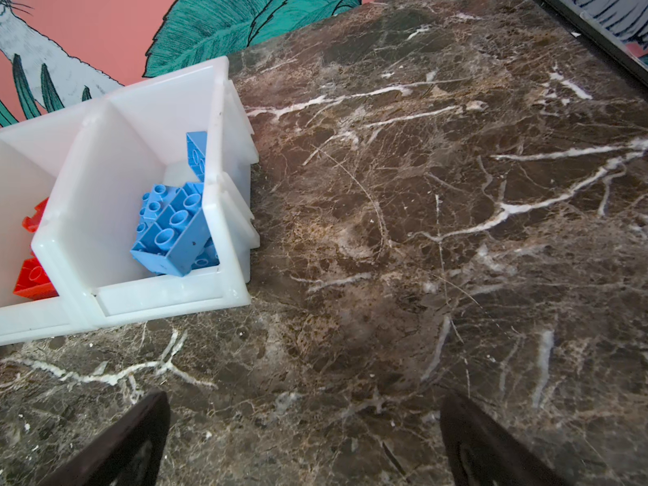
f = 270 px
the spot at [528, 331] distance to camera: 17.0 centimeters
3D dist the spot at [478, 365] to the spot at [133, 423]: 17.3 centimeters
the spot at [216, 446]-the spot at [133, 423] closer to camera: the spot at [133, 423]
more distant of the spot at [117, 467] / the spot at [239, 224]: the spot at [239, 224]
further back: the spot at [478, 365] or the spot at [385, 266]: the spot at [385, 266]
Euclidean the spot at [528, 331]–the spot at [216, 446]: 20.2 centimeters
